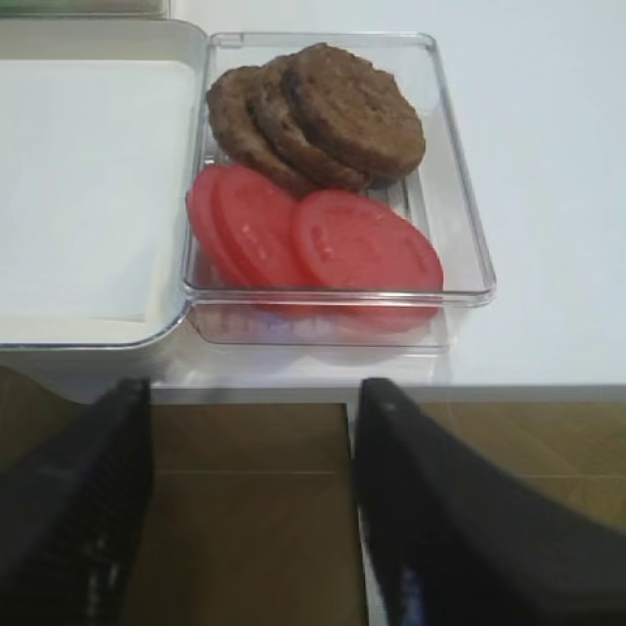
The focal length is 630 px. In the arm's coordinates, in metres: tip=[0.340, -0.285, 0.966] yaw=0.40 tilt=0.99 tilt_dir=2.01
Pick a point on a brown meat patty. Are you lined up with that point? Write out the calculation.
Brown meat patty: at (352, 111)
Going straight down, the gripper lands at: (274, 583)
Offset right in the picture ≈ 0.046 m
Offset up in the picture ≈ 0.220 m
Picture right, in the arm's axes = (cos(yaw), sin(yaw)) = (cos(0.40), sin(0.40)) = (0.921, 0.389)
Picture up, in the arm's axes = (-sin(yaw), cos(yaw)) = (-0.389, 0.921)
Move = offset right × picture right + offset up × picture up = 0.046 × (0.921, 0.389) + 0.220 × (-0.389, 0.921) = (-0.043, 0.221) m
Goal = tip + move = (0.340, -0.285) + (-0.043, 0.221) = (0.297, -0.064) m
Length of the move = √((-0.043)² + 0.221²) = 0.225 m
Lined up (within 0.02 m)? 0.225 ≥ 0.02, so no
